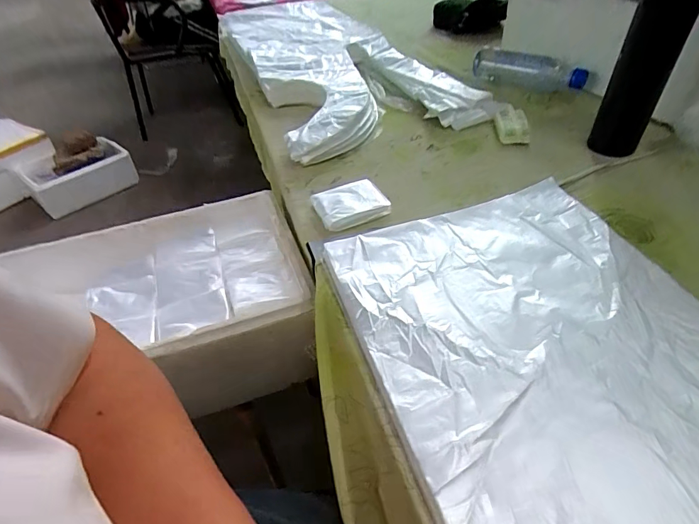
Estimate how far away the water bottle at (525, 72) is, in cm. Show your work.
Edge pixels: (473, 60), (593, 80)
True span ≈ 23.2 cm
Span in the image = sqrt((593 - 473)^2 + (80 - 60)^2) = 122 px
Focal length ≈ 420 px
Distance from the camera = focal length * true span / span in the image = 420 * 23.2 / 122 = 79.9 cm
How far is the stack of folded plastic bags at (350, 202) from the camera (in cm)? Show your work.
Edge pixels: (318, 215), (383, 195)
True span ≈ 8.7 cm
Span in the image = sqrt((383 - 318)^2 + (215 - 195)^2) = 68 px
Distance from the camera = focal length * true span / span in the image = 420 * 8.7 / 68 = 53.7 cm
